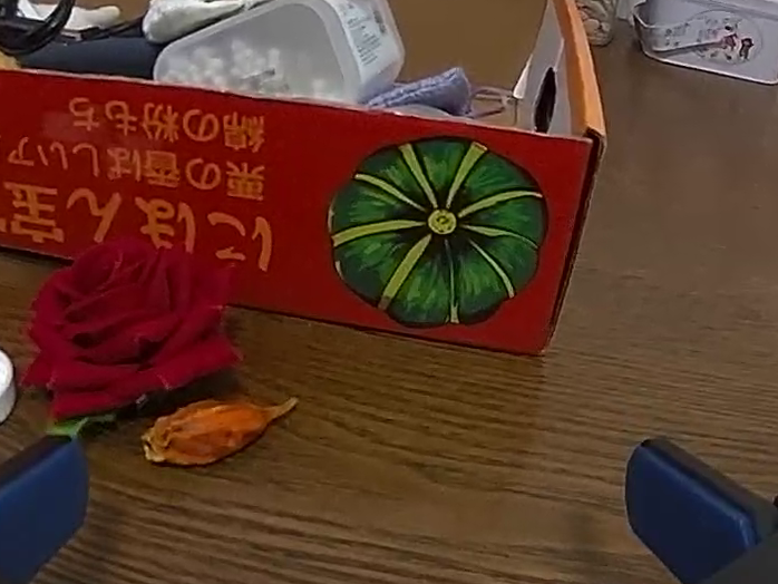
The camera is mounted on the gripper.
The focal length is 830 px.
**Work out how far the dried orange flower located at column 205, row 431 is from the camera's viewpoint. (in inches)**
7.6 in.

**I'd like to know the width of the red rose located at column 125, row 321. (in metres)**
0.051 m.

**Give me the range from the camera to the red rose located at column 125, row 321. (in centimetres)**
19.9 cm.

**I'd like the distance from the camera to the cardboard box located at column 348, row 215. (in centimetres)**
22.7 cm.

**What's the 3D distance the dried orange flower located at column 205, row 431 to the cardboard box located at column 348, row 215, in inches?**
2.8 in.

